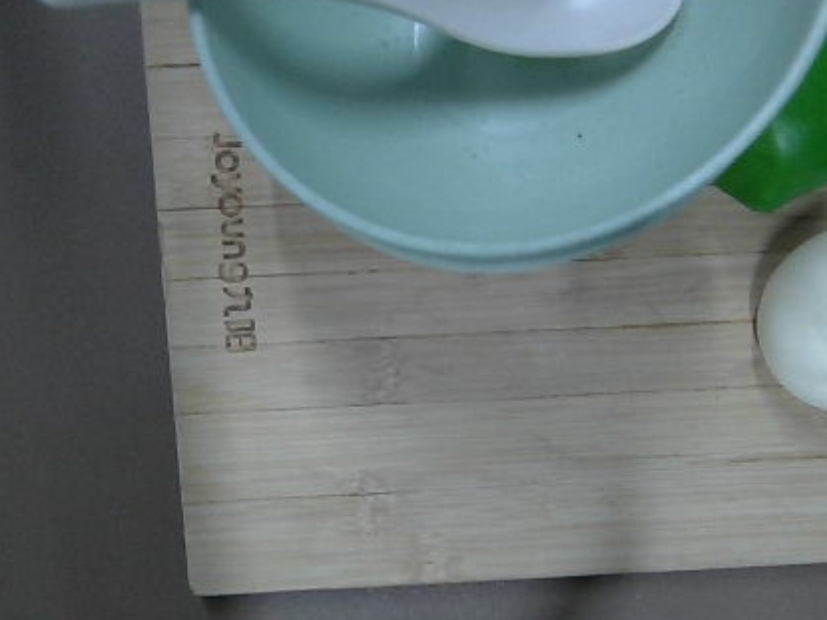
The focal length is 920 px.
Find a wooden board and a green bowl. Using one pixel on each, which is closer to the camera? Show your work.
Wooden board: pixel (403, 421), depth ≈ 30.8 cm
Green bowl: pixel (457, 156), depth ≈ 23.7 cm
Comparison: 23.7 < 30.8
Answer: green bowl
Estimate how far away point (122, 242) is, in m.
0.309
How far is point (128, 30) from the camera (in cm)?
30.0
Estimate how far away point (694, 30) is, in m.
0.220
